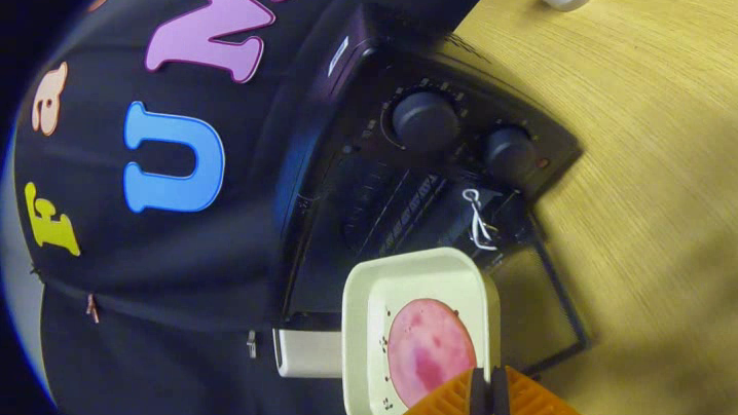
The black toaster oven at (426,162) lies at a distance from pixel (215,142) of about 27.3 inches.
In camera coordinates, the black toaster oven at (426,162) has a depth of 8.0 inches.
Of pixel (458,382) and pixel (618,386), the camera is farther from pixel (618,386).
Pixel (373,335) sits 8.3 inches from the camera.
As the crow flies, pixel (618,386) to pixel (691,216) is 6.0 inches.
